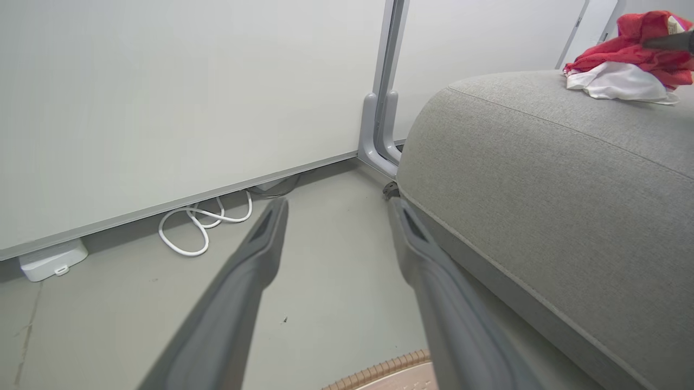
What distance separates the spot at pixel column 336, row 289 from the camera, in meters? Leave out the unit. 0.481
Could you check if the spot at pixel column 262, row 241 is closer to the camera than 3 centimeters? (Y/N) N.
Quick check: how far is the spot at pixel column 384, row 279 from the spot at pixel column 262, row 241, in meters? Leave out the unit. 0.465
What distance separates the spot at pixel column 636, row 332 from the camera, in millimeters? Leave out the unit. 267
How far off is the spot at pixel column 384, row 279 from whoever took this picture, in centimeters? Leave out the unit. 50.7
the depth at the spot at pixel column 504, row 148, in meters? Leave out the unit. 0.356
